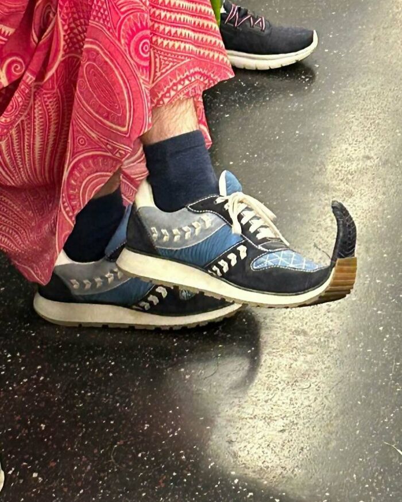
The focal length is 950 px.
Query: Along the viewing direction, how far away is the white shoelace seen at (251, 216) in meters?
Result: 1.3
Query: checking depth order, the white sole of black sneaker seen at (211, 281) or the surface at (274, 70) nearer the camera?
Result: white sole of black sneaker seen at (211, 281)
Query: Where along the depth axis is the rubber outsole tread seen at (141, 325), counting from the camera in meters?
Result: 1.4
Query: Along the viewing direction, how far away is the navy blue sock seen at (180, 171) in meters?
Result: 1.2
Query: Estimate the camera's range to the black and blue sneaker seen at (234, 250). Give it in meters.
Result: 1.3
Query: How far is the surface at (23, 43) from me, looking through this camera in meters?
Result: 1.1
